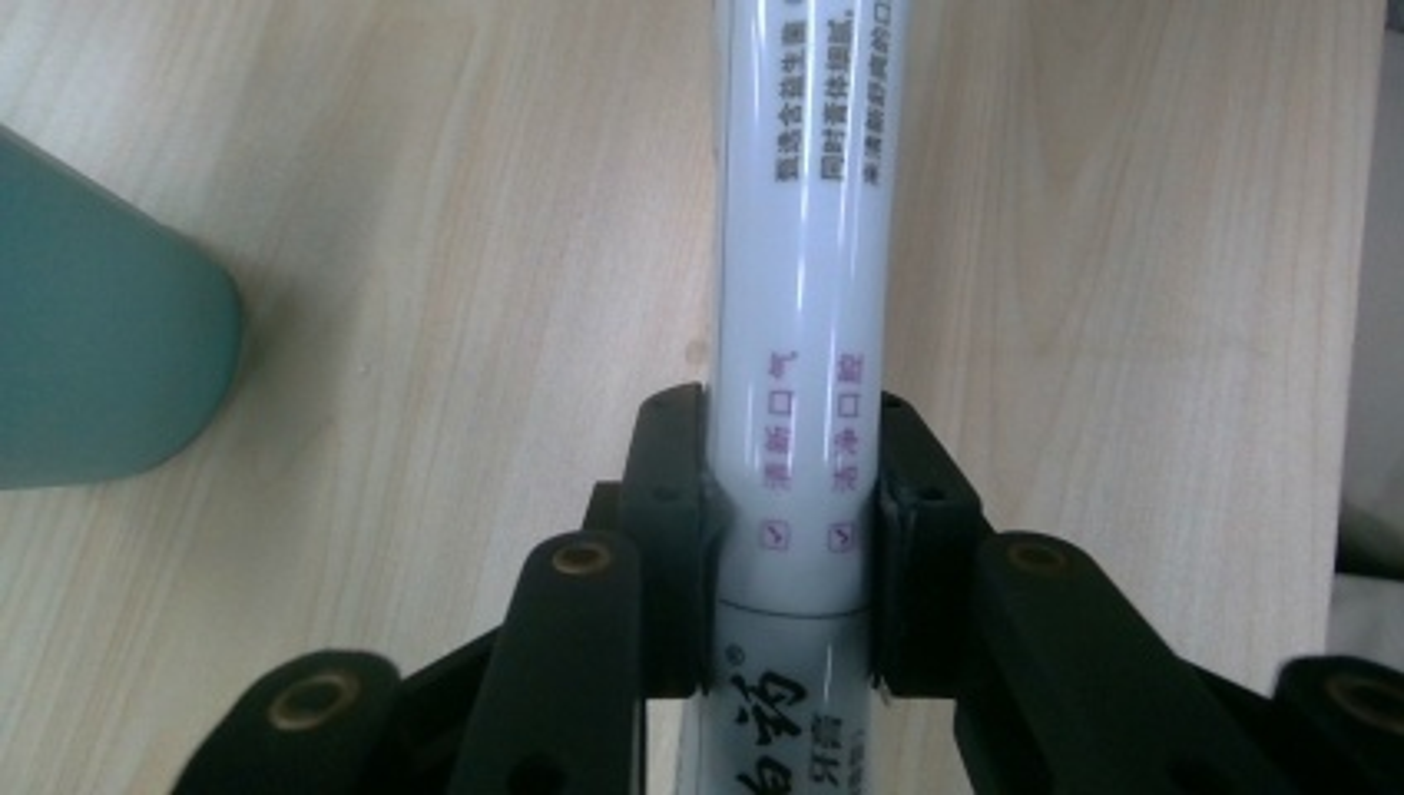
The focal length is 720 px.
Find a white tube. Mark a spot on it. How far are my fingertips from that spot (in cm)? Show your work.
Where the fingertips would meet: pixel (763, 445), depth ≈ 11.4 cm
White tube: pixel (812, 51), depth ≈ 7.5 cm
Forward = object depth − fingertip depth = 7.5 − 11.4 = -3.9 cm
Right of the fingertips ≈ 0.2 cm
Down from the fingertips ≈ -4.4 cm
Total distance = √(forward² + right² + down²) = √((-3.9)² + 0.2² + (-4.4)²) = 5.9 cm
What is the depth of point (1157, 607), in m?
0.161
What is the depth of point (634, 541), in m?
0.073
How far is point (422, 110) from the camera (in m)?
0.193
